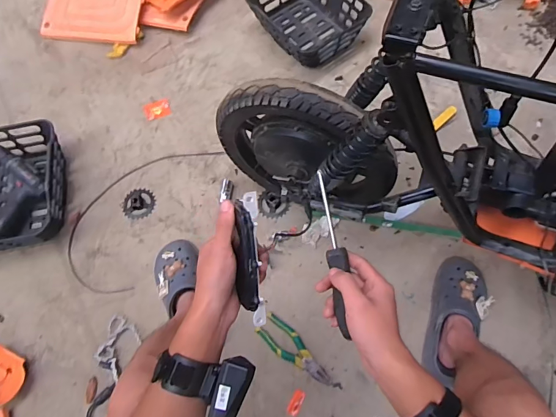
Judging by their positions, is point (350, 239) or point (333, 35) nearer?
point (350, 239)

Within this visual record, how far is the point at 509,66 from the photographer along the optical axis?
1106 millimetres

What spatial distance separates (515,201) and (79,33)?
1.31m

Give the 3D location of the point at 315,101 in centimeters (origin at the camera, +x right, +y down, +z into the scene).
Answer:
(6.5, -17.9, 64.9)

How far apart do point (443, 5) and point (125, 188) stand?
874 mm

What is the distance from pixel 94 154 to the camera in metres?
1.13

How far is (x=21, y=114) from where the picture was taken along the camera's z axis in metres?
1.19

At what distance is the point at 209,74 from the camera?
1.21 meters

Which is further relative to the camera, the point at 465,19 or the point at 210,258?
the point at 465,19

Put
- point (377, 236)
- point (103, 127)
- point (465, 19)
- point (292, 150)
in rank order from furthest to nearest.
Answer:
point (103, 127) → point (377, 236) → point (292, 150) → point (465, 19)

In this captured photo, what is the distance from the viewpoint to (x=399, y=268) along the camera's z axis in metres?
0.92

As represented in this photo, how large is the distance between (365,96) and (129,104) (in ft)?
2.49

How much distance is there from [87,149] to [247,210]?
34.81 inches

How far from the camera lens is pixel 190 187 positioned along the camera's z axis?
1061mm

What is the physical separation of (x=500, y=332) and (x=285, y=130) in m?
0.69

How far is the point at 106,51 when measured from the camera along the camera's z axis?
4.120 feet

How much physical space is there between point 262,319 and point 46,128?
2.886 ft

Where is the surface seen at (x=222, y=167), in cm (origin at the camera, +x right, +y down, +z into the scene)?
(-14.9, -11.3, 107.4)

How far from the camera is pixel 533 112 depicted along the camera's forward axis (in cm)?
104.0

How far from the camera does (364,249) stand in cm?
95.3

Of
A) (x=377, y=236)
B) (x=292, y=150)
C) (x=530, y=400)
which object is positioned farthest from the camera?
(x=377, y=236)

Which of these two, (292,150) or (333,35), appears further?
(333,35)

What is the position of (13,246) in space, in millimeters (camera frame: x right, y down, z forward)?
(-648, 92, 1004)
